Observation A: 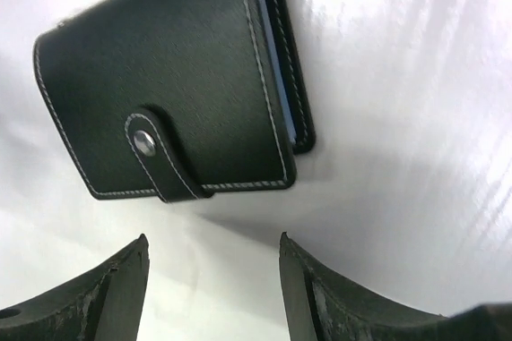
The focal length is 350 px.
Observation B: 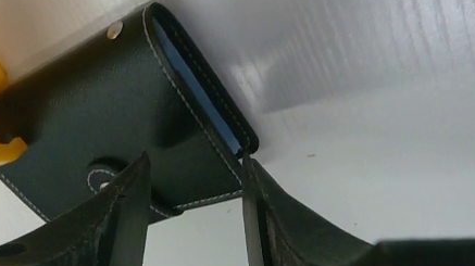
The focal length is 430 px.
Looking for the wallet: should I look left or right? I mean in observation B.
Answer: left
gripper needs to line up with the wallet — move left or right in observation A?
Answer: left
